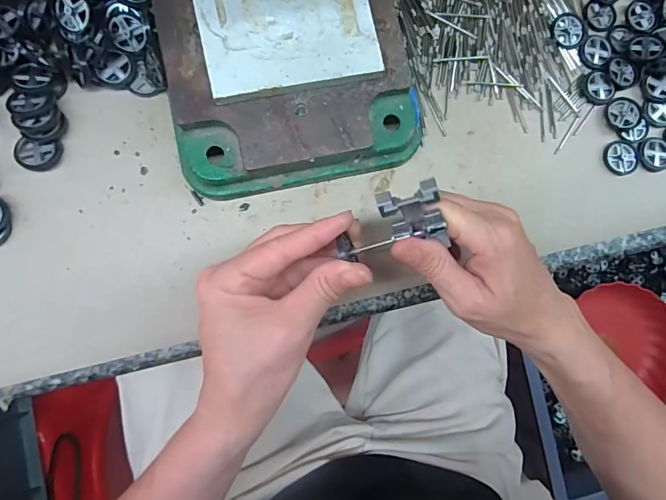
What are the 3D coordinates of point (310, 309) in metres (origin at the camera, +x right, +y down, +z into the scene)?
(-0.011, 0.030, 0.225)

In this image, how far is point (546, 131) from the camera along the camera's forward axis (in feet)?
1.055

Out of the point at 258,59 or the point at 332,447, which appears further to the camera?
the point at 332,447

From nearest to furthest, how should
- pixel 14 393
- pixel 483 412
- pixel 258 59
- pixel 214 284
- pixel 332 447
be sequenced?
pixel 214 284
pixel 258 59
pixel 14 393
pixel 332 447
pixel 483 412

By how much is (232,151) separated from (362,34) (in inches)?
4.37

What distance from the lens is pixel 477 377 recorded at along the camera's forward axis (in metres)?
0.484

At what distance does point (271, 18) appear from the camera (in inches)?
10.26

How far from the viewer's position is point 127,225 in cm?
30.5

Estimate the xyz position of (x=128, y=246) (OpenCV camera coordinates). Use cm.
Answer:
(-13.8, -0.3, 30.5)

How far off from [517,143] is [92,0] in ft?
1.031

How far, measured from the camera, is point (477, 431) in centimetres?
45.6

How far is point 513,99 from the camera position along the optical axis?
12.62 inches

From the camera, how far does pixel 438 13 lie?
0.314 m

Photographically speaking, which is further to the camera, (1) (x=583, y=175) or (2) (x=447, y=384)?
(2) (x=447, y=384)

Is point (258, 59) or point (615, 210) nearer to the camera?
point (258, 59)

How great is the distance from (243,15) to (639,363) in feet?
2.879

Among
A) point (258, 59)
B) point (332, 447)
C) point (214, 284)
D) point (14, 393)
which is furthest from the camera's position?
point (332, 447)

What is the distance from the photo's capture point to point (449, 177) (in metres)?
0.317

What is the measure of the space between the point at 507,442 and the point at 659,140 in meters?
0.346

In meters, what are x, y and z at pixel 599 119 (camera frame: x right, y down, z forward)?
(0.211, -0.104, 0.322)

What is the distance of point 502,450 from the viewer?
0.474 metres

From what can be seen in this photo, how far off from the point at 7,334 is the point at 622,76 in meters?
0.475

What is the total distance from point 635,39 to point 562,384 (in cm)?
27.6
